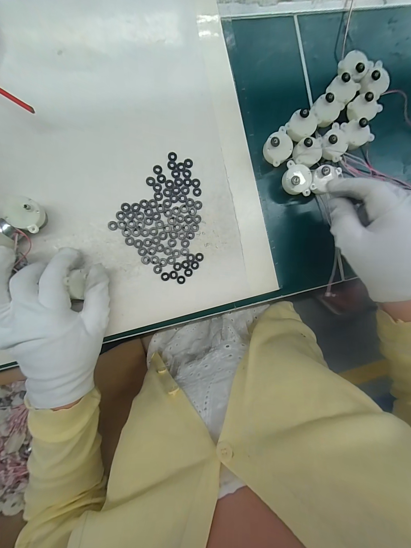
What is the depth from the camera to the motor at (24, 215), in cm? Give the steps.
Edge pixels: (3, 206), (46, 221)
Physical span across the view ≈ 4.7 cm
Span in the image = √((46 − 3)² + (221 − 206)²) = 46 px
Focal length ≈ 210 px
Distance from the camera = focal length × physical span / span in the image = 210 × 4.7 / 46 = 21.5 cm
